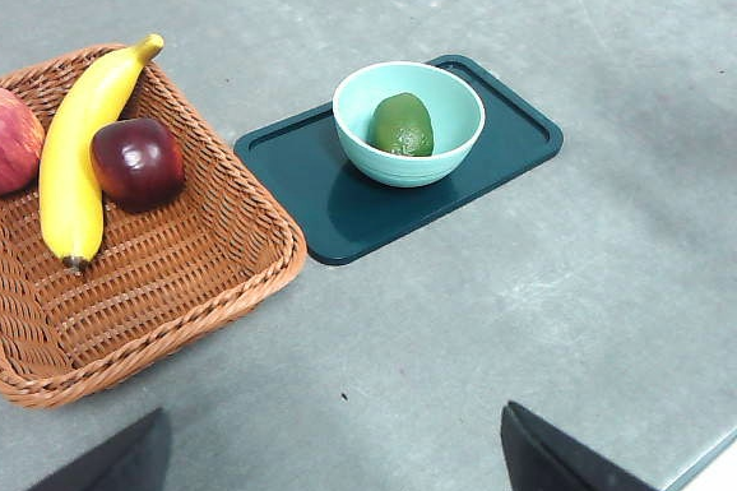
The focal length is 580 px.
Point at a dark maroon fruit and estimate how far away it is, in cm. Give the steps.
Position in the image: (139, 163)
Edges: (129, 120), (147, 209)
Size in the image = sqrt((147 - 129)**2 + (209 - 120)**2) = 91 px
Physical size ~ 6.3 cm
Depth = focal length * physical size / size in the image = 580 * 6.3 / 91 = 40.2 cm
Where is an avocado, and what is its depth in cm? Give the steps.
Position in the image: (404, 125)
Edges: (370, 124), (430, 124)
Size in the image = 430 - 370 = 60 px
Physical size ~ 4.9 cm
Depth = focal length * physical size / size in the image = 580 * 4.9 / 60 = 47.4 cm
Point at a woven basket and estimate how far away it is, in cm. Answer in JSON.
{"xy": [177, 296], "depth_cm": 40.8}
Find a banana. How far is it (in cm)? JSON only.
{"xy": [80, 143], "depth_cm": 42.7}
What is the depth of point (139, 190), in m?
0.415
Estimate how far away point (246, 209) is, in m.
0.403
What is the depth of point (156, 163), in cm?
41.1
